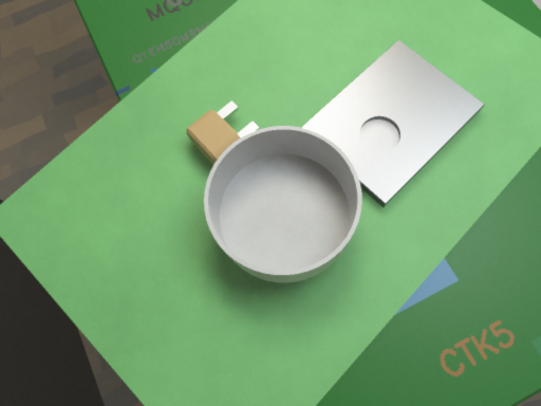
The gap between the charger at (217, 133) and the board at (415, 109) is 2.8 cm.
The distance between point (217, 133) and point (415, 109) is 13.6 cm.
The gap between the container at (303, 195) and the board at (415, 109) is 0.5 cm.
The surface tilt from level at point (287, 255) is 0°.
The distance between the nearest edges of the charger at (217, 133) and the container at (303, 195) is 0.6 cm.
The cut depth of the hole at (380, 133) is 0.5 cm.
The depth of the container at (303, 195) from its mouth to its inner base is 3.3 cm.
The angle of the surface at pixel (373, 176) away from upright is 90°.
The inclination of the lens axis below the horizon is 71°.
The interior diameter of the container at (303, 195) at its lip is 8.7 cm.
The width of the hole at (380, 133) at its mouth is 2.7 cm.
